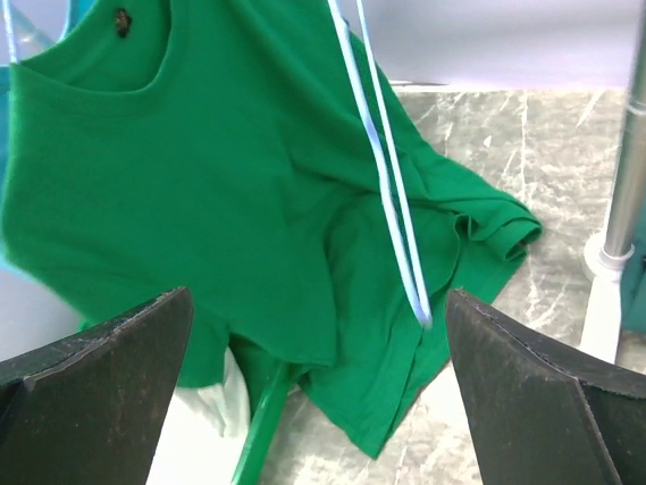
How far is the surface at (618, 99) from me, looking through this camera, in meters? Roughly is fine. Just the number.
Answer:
0.55
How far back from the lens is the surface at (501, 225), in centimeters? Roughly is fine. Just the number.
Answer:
51
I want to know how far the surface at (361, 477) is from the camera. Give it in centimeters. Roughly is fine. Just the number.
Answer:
48
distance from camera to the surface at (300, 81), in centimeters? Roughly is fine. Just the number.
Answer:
45
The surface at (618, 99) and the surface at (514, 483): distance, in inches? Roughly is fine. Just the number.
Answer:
24
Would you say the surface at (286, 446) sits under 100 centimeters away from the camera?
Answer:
Yes.
